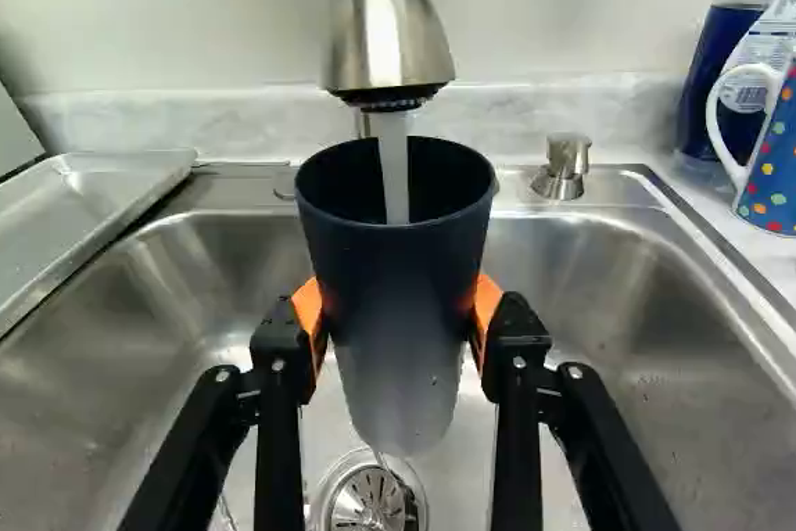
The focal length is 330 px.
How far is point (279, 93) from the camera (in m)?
0.42
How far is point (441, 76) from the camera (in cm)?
11.9
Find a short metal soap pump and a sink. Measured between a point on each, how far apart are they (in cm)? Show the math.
Short metal soap pump: pixel (563, 167), depth ≈ 33.8 cm
Sink: pixel (619, 293), depth ≈ 33.2 cm
Gap across the image ≈ 13.8 cm
Depth gap = 33.8 - 33.2 = 0.6 cm
Straight-line distance = sqrt(gap across the image^2 + depth gap^2) = sqrt(13.8^2 + 0.6^2) = 13.8 cm
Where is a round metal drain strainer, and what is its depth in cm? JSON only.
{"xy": [366, 506], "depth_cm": 32.5}
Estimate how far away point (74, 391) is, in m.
0.30
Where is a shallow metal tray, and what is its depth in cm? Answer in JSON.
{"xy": [57, 236], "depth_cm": 35.9}
